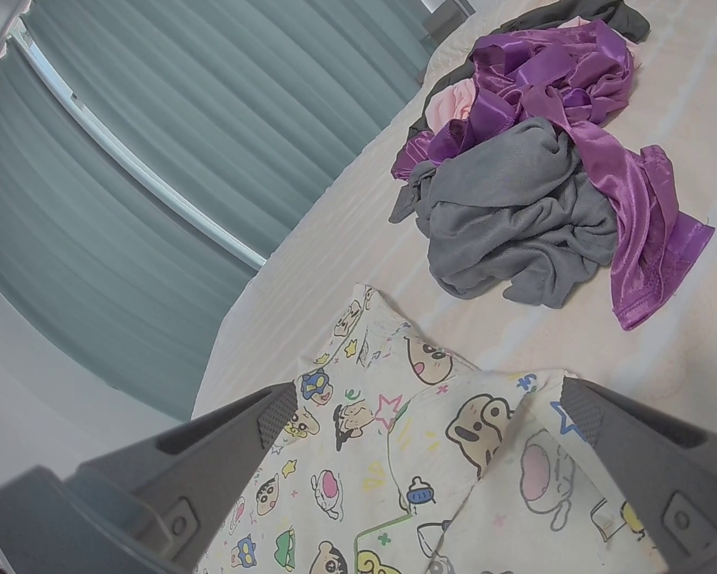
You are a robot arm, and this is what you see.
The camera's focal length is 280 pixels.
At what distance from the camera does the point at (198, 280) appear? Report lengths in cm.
~160.2 centimetres
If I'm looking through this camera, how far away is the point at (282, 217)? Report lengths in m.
~1.515 metres
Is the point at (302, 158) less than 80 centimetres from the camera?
no
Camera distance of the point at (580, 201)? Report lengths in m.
~0.129 metres
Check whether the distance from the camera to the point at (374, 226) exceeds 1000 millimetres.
no
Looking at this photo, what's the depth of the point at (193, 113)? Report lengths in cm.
~119.2 centimetres
